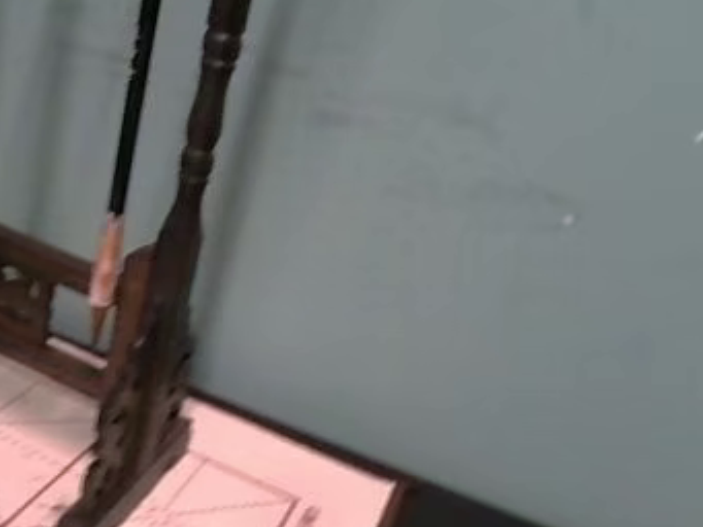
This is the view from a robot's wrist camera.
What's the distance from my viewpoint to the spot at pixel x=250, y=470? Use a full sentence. The camera is separated from the spot at pixel x=250, y=470 by 0.395 m.
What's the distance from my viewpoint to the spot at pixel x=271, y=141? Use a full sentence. The camera is separated from the spot at pixel x=271, y=141 by 0.407 m.
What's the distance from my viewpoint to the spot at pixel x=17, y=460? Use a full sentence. The camera is separated from the spot at pixel x=17, y=460 by 0.348 m.
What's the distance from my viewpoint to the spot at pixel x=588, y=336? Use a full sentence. The camera is separated from the spot at pixel x=588, y=336 by 0.403 m.
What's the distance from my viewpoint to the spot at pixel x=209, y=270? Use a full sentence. The camera is separated from the spot at pixel x=209, y=270 by 0.434 m.
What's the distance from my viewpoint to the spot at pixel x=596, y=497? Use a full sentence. The camera is separated from the spot at pixel x=596, y=497 by 0.426 m.
